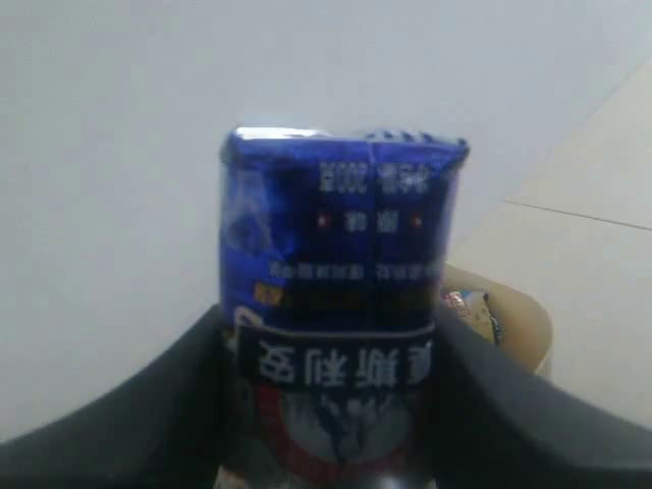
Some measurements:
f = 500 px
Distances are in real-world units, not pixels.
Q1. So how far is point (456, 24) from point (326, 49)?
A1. Roughly 193 millimeters in a straight line.

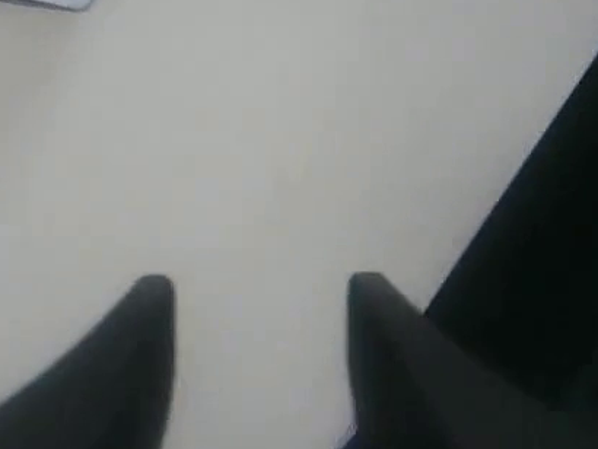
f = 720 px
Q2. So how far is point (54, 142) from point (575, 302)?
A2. Roughly 244 millimeters in a straight line.

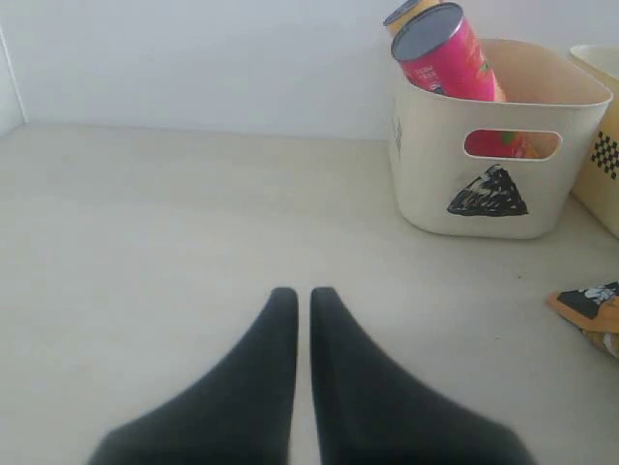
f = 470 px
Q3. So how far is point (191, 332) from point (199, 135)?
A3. Roughly 366 millimeters in a straight line.

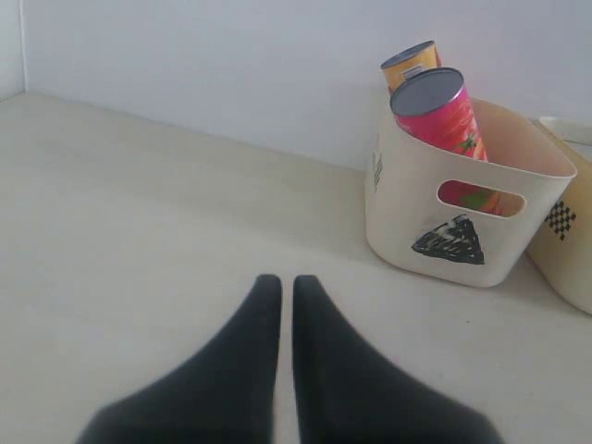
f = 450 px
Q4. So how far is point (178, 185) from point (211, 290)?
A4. Roughly 184 millimeters in a straight line.

